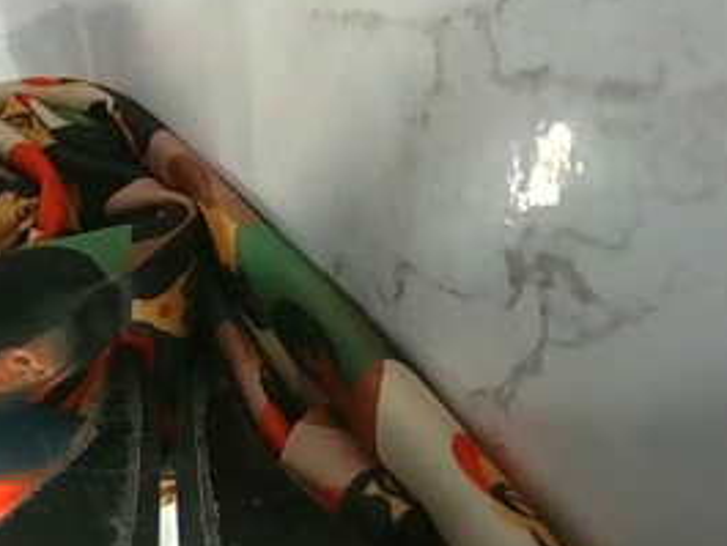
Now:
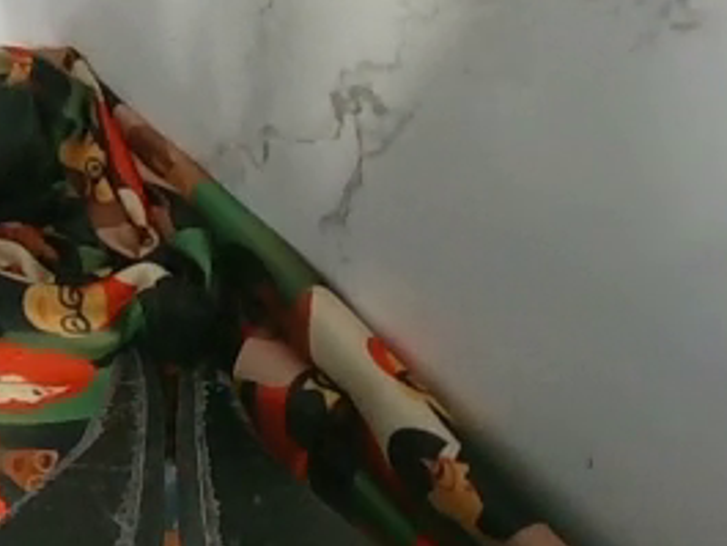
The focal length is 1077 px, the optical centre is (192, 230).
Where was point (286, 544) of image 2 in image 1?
on the gripper
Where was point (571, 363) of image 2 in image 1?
out of view
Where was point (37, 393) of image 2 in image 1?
hidden
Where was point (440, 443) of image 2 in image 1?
out of view
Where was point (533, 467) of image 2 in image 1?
out of view
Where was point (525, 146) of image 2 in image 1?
out of view
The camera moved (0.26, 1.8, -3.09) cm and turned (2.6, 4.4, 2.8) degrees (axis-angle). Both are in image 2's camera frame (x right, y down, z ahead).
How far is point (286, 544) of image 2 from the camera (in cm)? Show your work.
Same point in image 1: it moves with the camera, so can't triangulate
Estimated depth ≈ 8.3 cm
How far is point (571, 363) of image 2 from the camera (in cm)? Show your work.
Same point in image 1: out of view, so can't triangulate
Estimated depth ≈ 9.7 cm
